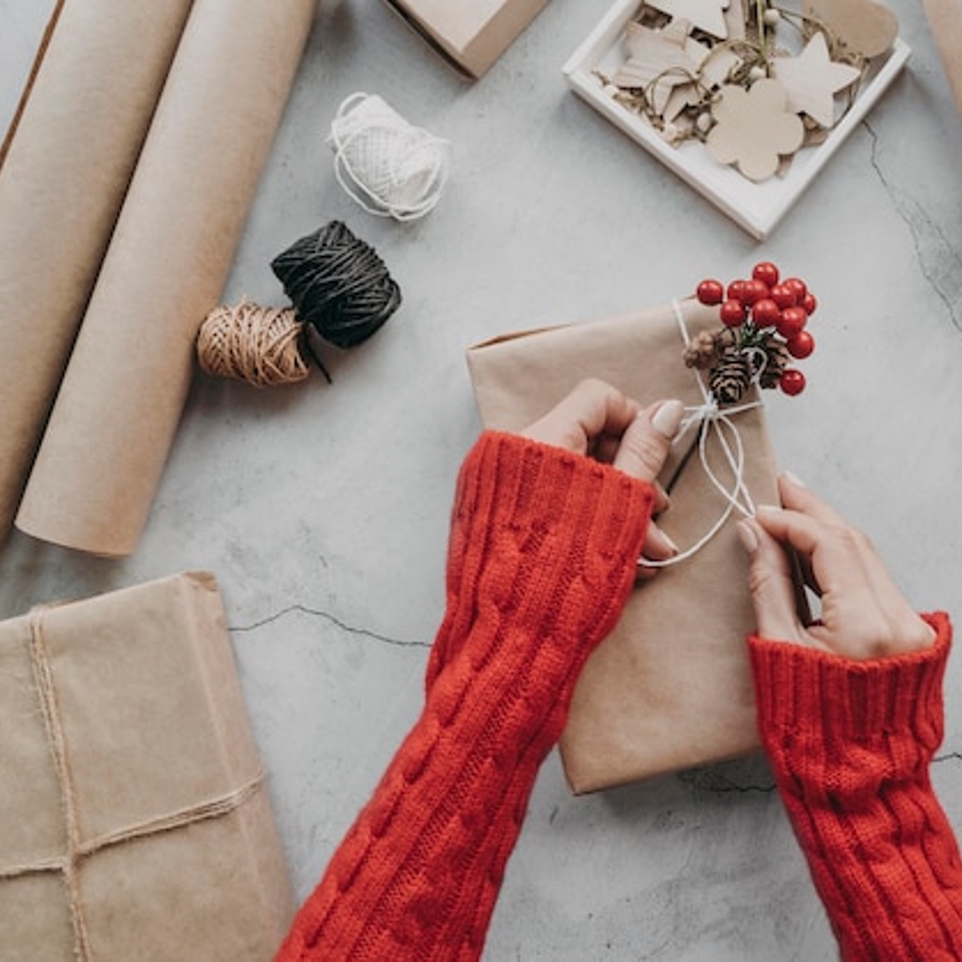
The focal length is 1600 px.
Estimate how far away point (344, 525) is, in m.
0.877
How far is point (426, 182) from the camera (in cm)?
86.6
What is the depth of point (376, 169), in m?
0.851
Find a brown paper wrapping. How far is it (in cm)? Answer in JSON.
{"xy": [684, 604], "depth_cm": 81.2}
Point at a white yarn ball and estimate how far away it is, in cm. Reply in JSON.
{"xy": [387, 159], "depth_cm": 84.9}
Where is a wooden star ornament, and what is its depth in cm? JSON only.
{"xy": [813, 79], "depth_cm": 85.8}
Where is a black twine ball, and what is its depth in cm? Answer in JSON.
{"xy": [337, 284], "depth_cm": 83.9}
